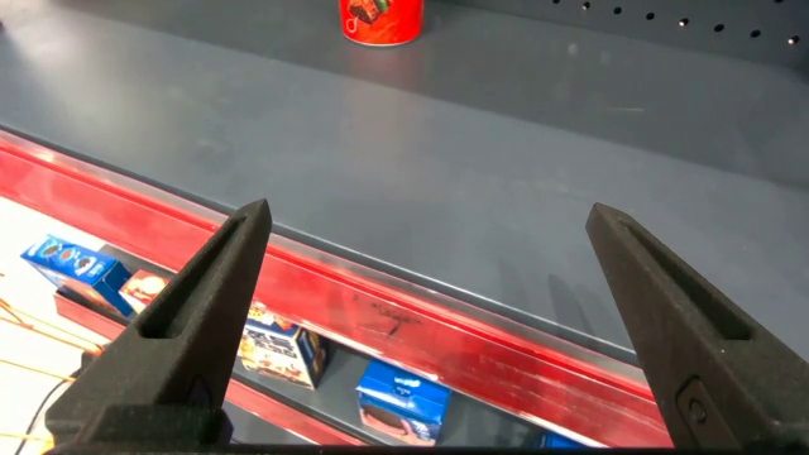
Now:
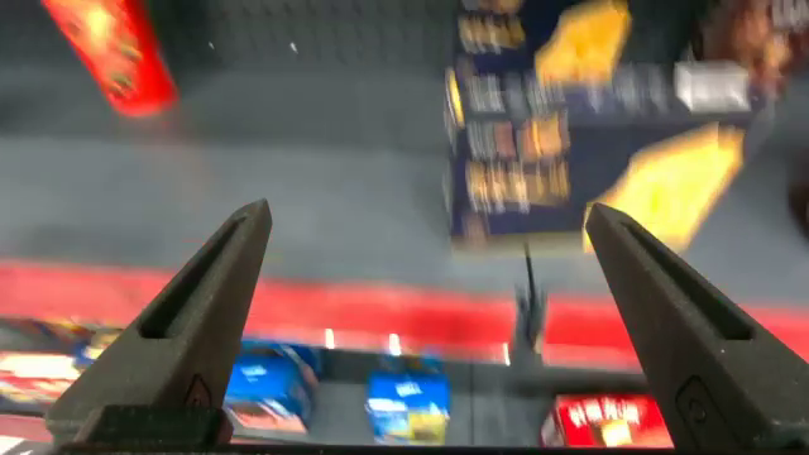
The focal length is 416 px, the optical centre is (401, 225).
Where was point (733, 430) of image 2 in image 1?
on the gripper
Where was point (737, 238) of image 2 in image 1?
out of view
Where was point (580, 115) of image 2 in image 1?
out of view
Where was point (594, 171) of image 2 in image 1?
out of view
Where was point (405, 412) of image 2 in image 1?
out of view
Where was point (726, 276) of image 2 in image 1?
out of view
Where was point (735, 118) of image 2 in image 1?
out of view
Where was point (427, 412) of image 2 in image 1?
out of view
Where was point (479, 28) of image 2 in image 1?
out of view
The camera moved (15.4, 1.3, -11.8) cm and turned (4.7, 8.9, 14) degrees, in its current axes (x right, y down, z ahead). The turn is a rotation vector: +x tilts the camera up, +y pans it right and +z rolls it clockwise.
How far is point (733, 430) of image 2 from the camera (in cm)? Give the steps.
Same point in image 1: it moves with the camera, so can't triangulate
Depth by eye ≈ 6.9 cm
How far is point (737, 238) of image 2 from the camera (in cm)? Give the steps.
Same point in image 1: out of view, so can't triangulate
Depth by eye ≈ 27.8 cm
